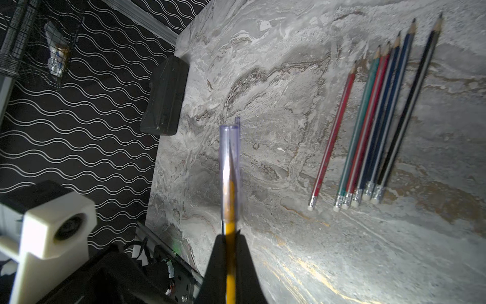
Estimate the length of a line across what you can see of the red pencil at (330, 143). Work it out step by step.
Real span ≈ 18.2 cm
Edge pixels: (310, 209), (355, 63)
Span in the image = √((355 - 310)² + (209 - 63)²) = 153 px
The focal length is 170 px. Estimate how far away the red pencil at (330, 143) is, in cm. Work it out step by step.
Distance from the camera = focal length · real span / span in the image = 170 · 18.2 / 153 = 20.2 cm
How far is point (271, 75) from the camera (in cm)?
31.1
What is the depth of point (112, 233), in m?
0.583
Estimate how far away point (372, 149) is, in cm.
18.6
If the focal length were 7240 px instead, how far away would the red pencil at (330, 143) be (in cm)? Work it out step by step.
Distance from the camera = focal length · real span / span in the image = 7240 · 18.2 / 153 = 861.2 cm
